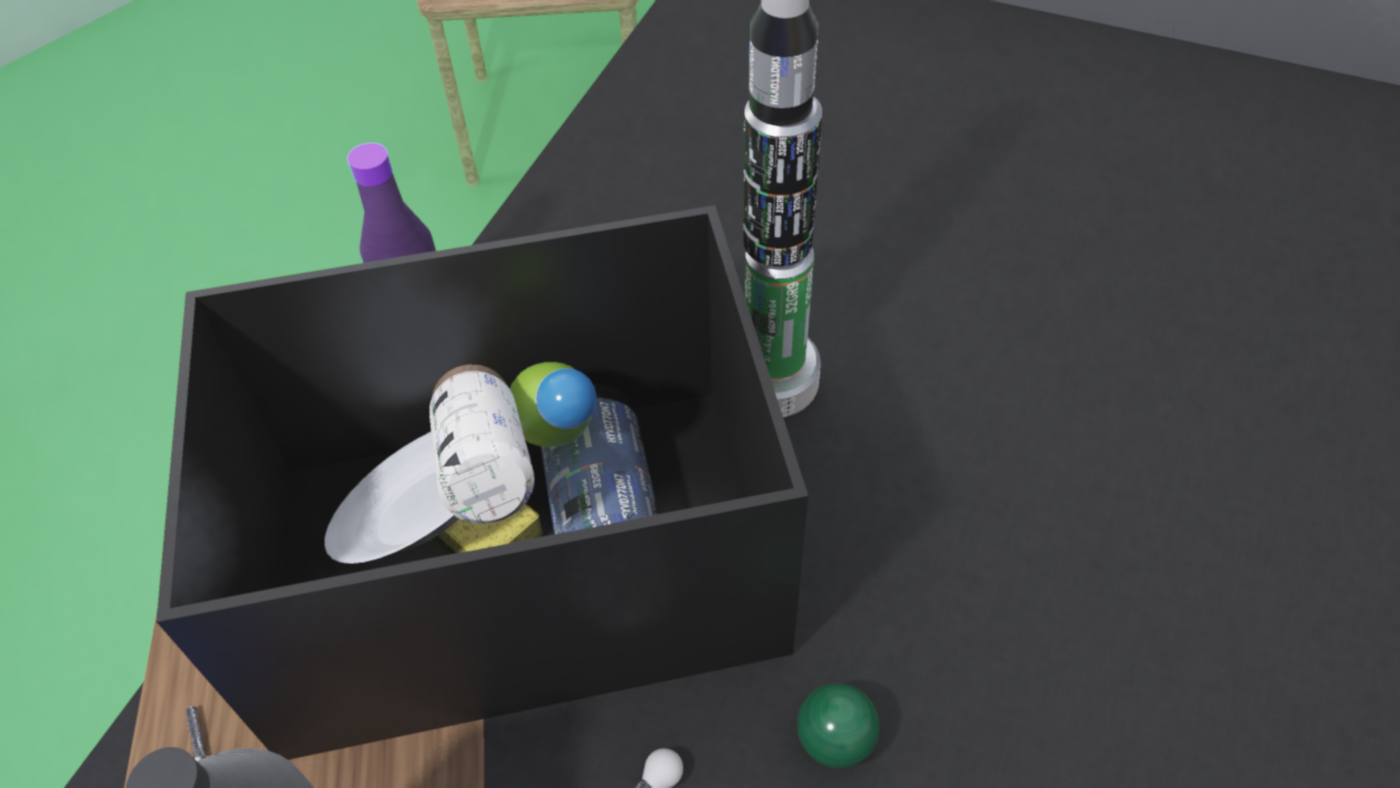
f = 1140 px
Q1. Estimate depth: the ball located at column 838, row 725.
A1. 770 mm

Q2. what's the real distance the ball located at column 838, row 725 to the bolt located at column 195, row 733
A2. 460 mm

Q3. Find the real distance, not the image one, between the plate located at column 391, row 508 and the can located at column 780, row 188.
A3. 391 mm

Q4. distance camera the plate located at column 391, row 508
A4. 899 mm

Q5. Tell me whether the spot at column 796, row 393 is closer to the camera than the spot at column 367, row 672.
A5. No

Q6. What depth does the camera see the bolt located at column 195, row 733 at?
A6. 824 mm

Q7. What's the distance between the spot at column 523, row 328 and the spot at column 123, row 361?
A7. 1738 mm

